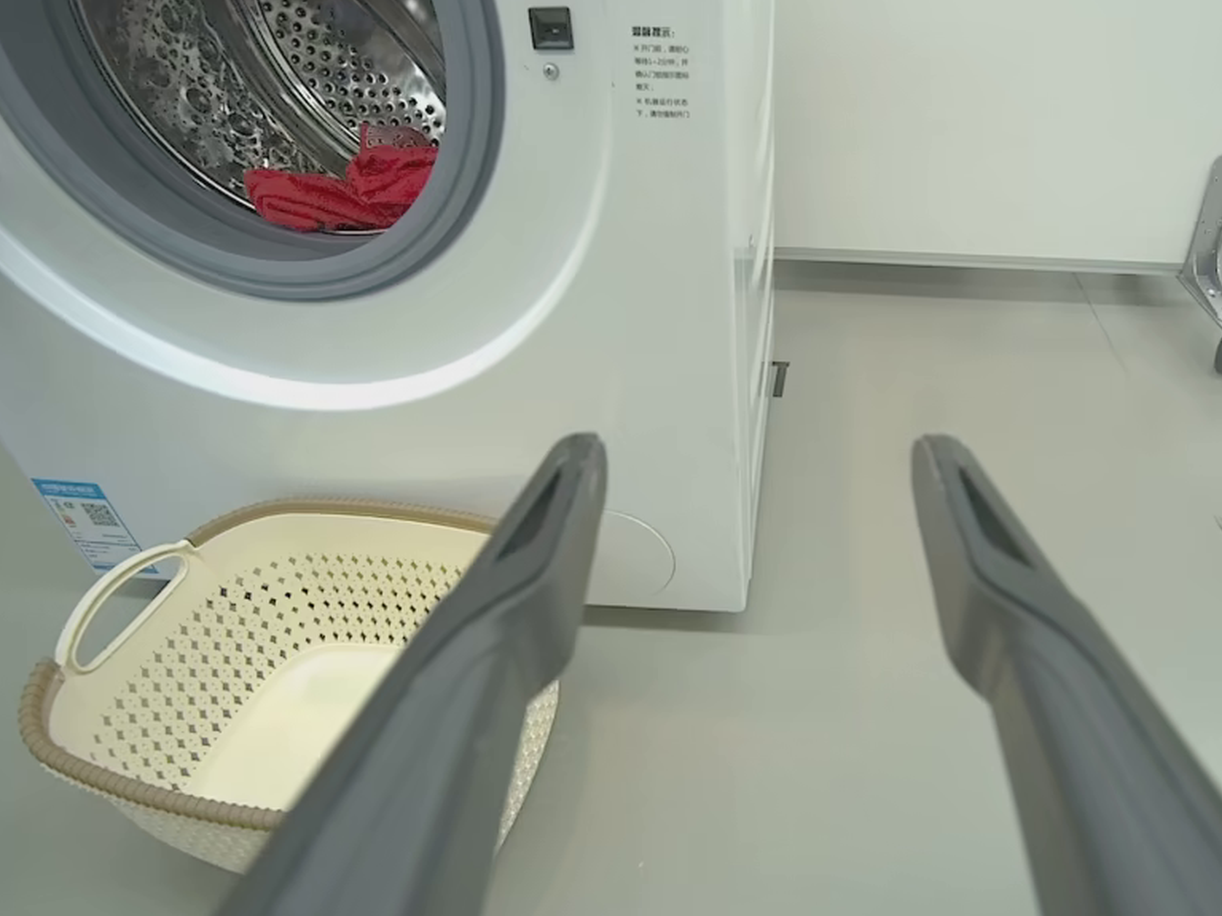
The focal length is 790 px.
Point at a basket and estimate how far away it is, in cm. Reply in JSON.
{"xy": [193, 724], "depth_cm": 51.9}
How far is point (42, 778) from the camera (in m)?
0.522
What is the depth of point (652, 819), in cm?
49.5
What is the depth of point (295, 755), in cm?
53.3
